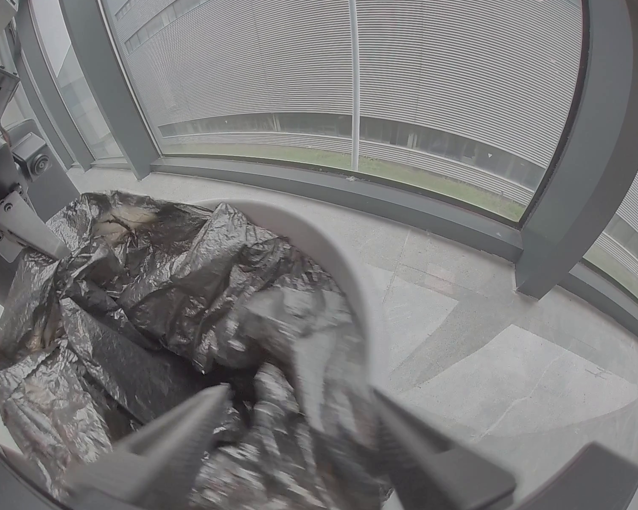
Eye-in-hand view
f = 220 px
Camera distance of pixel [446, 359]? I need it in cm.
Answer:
Depth: 30.8 cm.
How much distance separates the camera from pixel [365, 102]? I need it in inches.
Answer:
Roughly 17.6 in.
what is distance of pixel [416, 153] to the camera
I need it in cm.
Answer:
Maybe 47.8 cm.
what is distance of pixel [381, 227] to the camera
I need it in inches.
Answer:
Roughly 20.1 in from the viewpoint.
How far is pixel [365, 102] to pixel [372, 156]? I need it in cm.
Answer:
Around 13.1 cm.
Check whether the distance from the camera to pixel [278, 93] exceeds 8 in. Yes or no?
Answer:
yes
